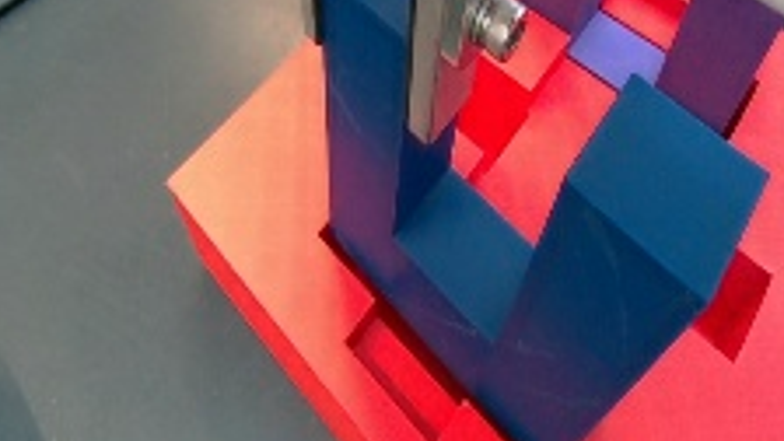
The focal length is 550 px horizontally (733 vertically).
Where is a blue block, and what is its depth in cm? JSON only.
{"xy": [642, 232], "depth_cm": 10.7}
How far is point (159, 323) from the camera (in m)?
0.262
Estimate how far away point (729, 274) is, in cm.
20.9
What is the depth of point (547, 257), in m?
0.128
